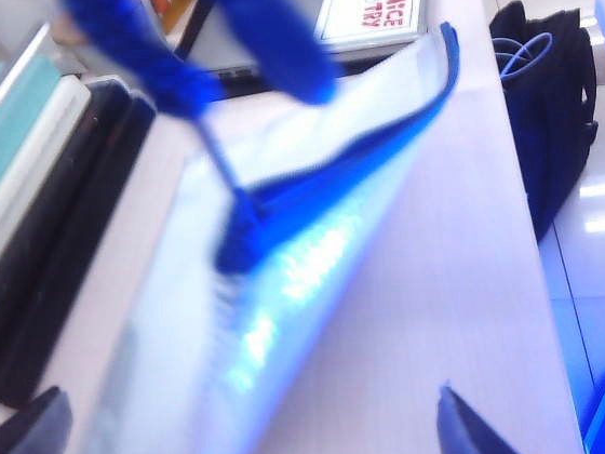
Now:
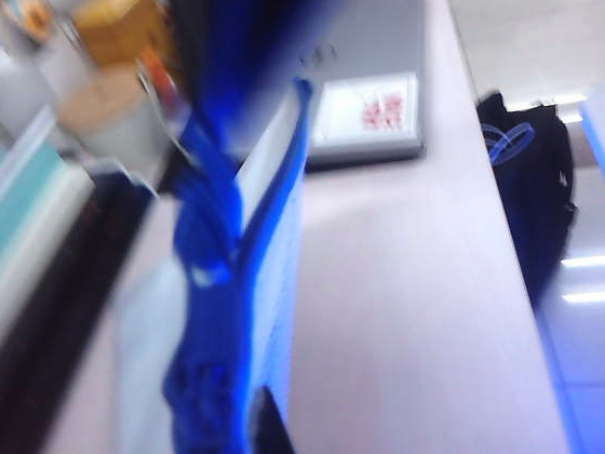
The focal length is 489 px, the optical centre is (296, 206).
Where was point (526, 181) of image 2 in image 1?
[544, 95]
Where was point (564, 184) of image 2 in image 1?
[584, 98]
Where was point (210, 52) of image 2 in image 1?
moved
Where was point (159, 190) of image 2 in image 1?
[159, 104]
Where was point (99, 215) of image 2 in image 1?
[99, 127]
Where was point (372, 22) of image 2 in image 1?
out of view
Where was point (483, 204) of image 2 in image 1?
[484, 98]
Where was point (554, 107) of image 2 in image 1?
[578, 15]
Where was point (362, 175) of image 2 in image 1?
[362, 77]
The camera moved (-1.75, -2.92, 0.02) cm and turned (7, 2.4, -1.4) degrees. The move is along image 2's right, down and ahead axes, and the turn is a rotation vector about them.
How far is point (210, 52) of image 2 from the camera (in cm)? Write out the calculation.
Match in image 1: it moved, so can't triangulate
Depth by eye: about 9.0 cm
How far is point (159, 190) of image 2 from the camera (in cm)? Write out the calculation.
Match in image 1: (159, 104)
Lens distortion: small
Without the rotation = (159, 104) rotated by (-7, -2.4, 1.4) degrees = (141, 161)
Parallax in y = 161 - 190 = -29 px
Pixels from centre = 161 - 206 = -45 px
Depth = (focal length * move down - pixels from centre * move ahead) / parallax = (489 * (-2.92) - (-45) * 0.02) / (-29) = (-1427.88 - (-0.9)) / (-29) = -1426.98 / (-29) = 49.2 cm
